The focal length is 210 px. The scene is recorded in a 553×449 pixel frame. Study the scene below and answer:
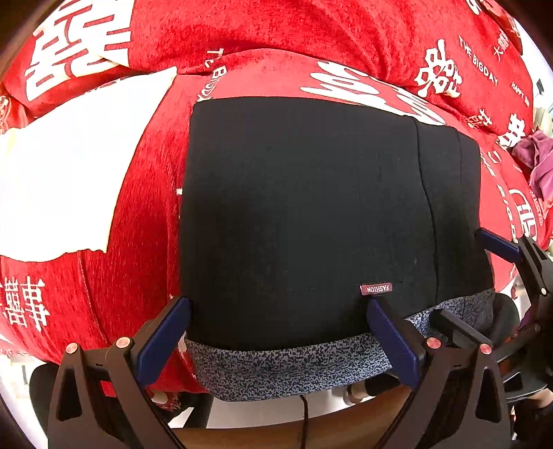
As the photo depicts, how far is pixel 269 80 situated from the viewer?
0.273m

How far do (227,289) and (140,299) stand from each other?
0.097 m

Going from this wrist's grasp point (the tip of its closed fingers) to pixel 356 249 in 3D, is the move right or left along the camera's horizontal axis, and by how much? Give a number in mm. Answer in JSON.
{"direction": "right", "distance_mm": 43}

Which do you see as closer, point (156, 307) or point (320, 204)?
point (320, 204)

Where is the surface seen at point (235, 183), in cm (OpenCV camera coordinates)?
(-2.3, -2.8, 11.3)

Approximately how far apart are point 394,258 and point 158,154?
0.749 feet

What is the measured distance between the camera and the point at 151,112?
21.2 centimetres

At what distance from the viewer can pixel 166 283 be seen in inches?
5.97

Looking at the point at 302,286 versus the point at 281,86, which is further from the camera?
the point at 281,86

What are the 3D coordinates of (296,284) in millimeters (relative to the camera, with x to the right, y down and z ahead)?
(9, 25, 103)

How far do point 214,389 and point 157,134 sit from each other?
25.0 centimetres

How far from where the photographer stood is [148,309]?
139 mm

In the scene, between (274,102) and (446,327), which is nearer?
(446,327)

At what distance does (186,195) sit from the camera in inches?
4.43

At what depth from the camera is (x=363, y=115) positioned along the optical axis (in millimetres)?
134

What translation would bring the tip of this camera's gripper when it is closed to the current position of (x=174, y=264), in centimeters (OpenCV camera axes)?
(-8.3, -1.0, 2.6)

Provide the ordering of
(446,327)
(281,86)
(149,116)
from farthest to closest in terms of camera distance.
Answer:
(281,86) > (149,116) > (446,327)

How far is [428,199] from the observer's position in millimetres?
126

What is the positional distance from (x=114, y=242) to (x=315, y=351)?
17.3 centimetres

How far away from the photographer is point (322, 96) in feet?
0.830

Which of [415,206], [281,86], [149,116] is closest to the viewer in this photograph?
[415,206]

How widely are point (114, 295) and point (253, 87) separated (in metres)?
0.313

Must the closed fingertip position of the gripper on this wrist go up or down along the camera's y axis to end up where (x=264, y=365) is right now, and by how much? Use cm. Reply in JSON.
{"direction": "down", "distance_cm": 3.0}

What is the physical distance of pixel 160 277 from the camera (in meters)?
0.152

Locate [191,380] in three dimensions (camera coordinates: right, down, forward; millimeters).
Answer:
(-74, 126, 141)

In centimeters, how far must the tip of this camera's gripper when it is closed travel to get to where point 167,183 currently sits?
13.9

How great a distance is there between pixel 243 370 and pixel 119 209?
6.60 inches
